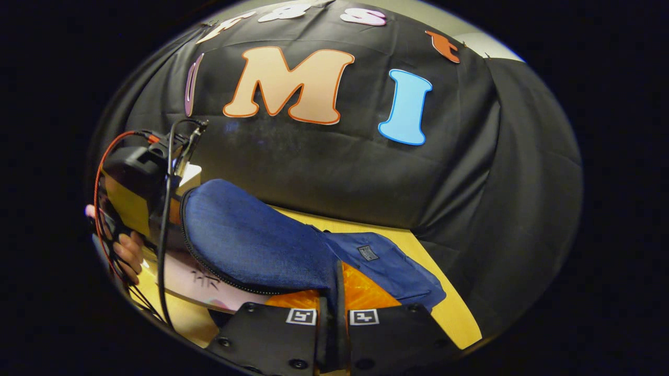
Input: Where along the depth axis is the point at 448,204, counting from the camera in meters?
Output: About 0.630 m.
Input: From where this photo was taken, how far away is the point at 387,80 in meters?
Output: About 0.425 m.
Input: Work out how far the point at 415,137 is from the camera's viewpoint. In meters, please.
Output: About 0.505 m.
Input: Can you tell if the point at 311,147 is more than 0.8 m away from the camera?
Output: No.
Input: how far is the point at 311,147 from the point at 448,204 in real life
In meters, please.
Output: About 0.637 m.
